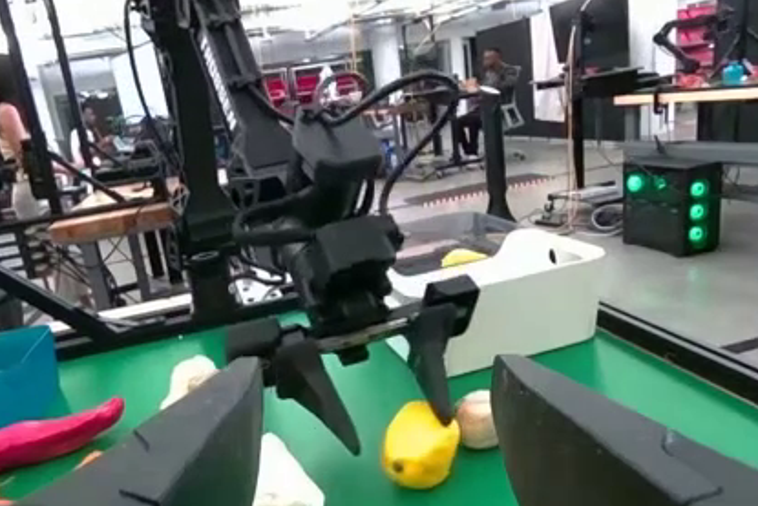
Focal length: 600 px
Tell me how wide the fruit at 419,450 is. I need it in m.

0.046 meters

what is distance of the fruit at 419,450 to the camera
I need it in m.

0.380 meters

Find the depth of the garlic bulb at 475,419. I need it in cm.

41.4 centimeters

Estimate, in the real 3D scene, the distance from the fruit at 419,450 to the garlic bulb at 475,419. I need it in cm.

5.8 centimeters

